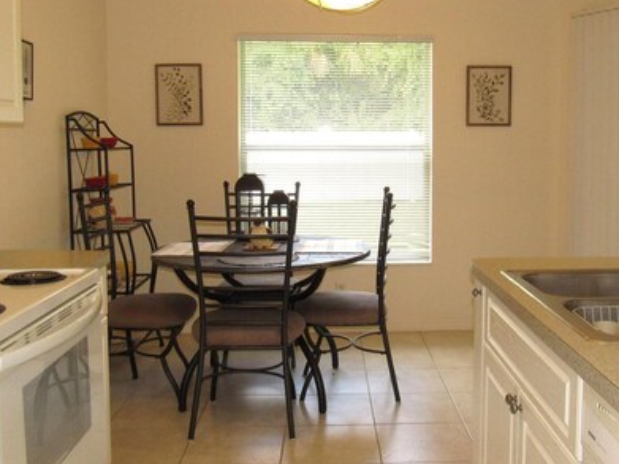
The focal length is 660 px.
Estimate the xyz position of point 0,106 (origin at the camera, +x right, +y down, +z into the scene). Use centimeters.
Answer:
(-102, -42, 226)

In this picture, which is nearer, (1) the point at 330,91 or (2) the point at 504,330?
(2) the point at 504,330

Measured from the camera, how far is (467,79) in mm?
4454

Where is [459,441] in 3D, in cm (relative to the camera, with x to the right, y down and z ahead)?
(67, 92, 294)

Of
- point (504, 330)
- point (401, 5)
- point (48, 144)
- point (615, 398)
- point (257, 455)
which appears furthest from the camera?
point (401, 5)

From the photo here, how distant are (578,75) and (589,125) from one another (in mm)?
346

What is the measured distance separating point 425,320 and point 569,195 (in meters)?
1.32

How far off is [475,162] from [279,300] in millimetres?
1830

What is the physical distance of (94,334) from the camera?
2.15m

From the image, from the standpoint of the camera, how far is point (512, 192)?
4.57 m

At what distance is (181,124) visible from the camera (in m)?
4.54

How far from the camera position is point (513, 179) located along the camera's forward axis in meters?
4.56

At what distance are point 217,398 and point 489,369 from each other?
1831mm

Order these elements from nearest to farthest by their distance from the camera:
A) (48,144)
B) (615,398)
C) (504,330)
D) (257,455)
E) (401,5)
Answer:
(615,398) < (504,330) < (257,455) < (48,144) < (401,5)

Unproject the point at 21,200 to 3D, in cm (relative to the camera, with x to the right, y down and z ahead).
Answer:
(-139, -16, 334)

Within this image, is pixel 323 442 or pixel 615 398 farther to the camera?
pixel 323 442

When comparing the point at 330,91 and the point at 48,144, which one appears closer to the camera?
the point at 48,144

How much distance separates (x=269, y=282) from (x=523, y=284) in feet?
6.10

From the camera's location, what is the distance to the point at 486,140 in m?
4.52

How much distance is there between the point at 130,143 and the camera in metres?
4.58

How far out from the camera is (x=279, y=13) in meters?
4.44

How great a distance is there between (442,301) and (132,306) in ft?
7.20

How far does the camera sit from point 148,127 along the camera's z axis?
15.0 feet
